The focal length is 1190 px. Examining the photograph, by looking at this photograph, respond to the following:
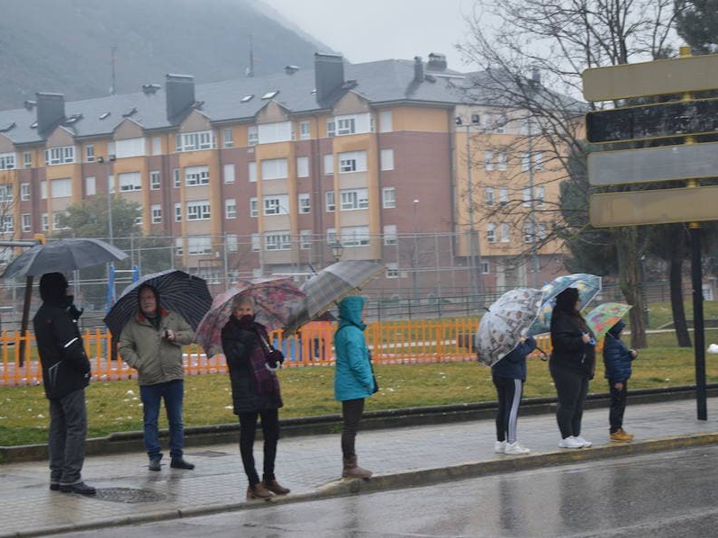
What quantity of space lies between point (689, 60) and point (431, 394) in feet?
22.1

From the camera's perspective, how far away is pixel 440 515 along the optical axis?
31.6 ft

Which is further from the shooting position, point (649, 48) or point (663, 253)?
point (663, 253)

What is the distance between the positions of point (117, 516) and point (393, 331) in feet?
65.1

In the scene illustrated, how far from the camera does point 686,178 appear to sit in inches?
615

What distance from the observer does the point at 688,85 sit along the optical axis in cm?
1540

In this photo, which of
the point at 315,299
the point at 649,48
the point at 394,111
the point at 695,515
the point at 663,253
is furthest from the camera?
the point at 394,111

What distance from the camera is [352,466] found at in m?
11.2

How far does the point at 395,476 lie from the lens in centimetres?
1146

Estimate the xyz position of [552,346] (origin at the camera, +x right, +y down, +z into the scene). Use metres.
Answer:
(2.15, 0.87, 13.22)

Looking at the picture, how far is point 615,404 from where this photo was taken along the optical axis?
13920mm

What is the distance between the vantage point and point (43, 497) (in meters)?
10.6

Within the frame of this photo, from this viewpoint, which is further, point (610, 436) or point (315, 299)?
point (610, 436)

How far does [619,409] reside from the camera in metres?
13.9

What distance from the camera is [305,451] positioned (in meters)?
13.7

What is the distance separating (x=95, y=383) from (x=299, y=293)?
39.0ft

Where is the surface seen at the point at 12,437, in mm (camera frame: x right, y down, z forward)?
(-4012, 1954, 13750)

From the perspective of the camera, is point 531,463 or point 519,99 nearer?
point 531,463

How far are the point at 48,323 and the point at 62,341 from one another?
0.21 metres

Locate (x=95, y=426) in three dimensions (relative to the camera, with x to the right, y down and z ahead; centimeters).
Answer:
(-324, 195, 1466)

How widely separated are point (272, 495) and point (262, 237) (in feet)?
113

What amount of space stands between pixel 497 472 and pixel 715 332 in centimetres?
3239

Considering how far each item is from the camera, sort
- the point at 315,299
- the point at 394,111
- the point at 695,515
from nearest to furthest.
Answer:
the point at 695,515 < the point at 315,299 < the point at 394,111
